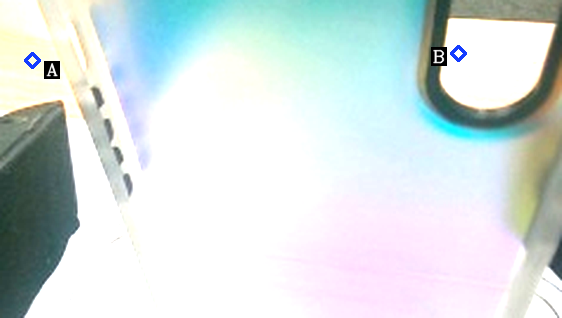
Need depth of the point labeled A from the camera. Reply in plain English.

Close to 29.0 centimeters.

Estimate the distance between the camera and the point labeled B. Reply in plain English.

Somewhere near 27.4 centimeters.

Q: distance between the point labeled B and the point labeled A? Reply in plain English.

Just about 23.9 centimeters.

